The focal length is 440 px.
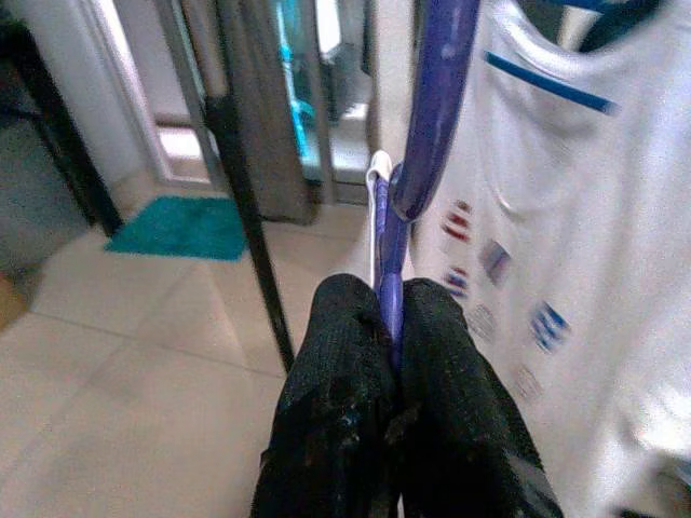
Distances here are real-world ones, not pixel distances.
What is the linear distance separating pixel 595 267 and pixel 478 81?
171 mm

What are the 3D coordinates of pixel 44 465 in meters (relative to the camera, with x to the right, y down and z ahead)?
(-0.643, 0.448, 0.899)

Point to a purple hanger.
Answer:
[423, 141]

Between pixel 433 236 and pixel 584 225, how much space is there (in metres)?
0.187

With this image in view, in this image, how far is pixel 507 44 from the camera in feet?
1.030

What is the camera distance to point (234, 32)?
1024 mm

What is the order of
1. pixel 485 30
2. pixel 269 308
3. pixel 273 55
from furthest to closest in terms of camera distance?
pixel 273 55, pixel 269 308, pixel 485 30

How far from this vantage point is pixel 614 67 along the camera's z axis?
24.5 cm

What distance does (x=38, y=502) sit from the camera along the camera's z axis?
0.849m

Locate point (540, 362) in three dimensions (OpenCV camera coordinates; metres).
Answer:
(0.172, 0.096, 0.381)

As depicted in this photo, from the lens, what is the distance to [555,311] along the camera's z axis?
34.7 centimetres

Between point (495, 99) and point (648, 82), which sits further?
point (495, 99)

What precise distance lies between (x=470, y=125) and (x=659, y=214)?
173 millimetres

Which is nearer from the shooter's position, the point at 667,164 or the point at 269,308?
the point at 667,164

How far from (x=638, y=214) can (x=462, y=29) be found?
0.250 meters

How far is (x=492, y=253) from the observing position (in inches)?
15.87

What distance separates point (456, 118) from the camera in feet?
0.200

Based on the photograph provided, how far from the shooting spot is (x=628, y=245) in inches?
10.50
